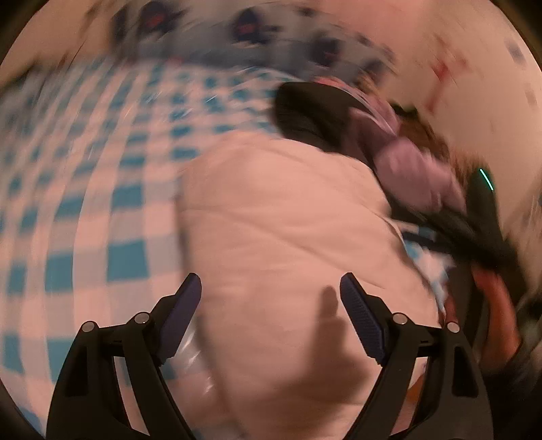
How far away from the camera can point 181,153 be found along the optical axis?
0.386 m

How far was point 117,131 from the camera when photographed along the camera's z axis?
0.376m

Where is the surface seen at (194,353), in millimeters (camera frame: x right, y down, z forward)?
(-76, 135, 172)

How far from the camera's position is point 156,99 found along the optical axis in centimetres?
50.2

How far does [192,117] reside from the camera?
502 mm

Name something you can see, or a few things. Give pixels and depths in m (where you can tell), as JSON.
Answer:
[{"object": "blue checked cloth", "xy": [102, 203], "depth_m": 0.247}, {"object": "pale quilted garment", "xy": [288, 237]}]

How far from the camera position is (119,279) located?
0.627 ft

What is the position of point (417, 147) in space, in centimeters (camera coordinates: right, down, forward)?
(79.1, -39.1, 85.2)

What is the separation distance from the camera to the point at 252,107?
61.4 cm

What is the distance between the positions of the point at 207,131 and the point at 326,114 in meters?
0.327

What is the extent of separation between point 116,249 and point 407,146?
61.2cm

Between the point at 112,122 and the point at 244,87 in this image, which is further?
the point at 244,87

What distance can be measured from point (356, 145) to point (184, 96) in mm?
554

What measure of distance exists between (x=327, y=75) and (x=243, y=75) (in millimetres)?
660

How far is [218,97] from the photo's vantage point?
62.3 centimetres

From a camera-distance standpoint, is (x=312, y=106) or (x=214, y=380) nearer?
(x=214, y=380)

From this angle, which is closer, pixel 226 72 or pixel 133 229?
pixel 133 229

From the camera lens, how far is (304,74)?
2.914 feet
